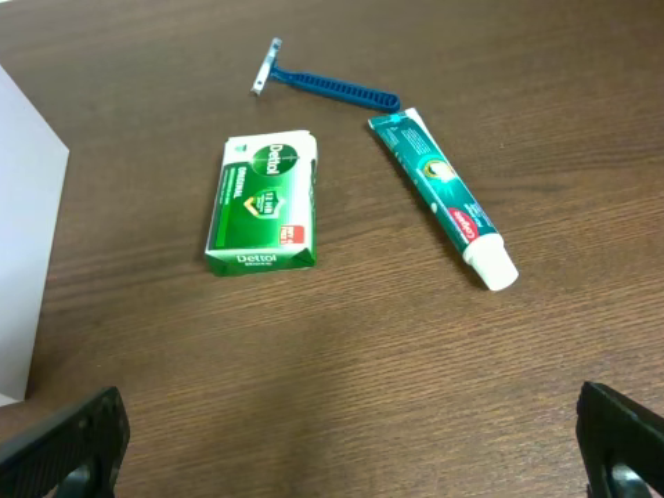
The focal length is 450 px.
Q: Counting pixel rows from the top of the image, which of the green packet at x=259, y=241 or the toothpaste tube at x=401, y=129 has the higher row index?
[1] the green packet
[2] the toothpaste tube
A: [1] the green packet
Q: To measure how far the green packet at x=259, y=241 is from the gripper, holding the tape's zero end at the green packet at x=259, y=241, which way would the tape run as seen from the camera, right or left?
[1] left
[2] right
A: [2] right
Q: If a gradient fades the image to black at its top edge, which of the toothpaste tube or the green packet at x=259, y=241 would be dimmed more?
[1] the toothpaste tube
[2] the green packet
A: [1] the toothpaste tube
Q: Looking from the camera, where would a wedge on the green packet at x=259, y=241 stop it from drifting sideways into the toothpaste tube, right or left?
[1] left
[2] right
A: [2] right
